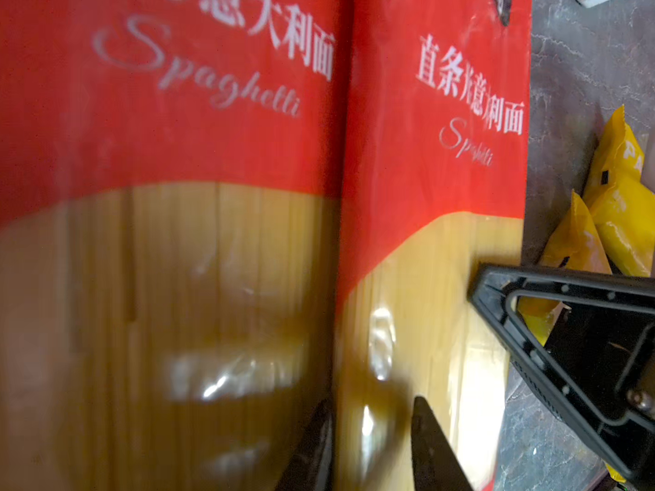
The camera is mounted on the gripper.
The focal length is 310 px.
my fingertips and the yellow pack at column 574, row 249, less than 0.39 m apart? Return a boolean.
true
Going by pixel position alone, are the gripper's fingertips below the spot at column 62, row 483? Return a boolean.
false
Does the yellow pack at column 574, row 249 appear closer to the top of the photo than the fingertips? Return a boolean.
true
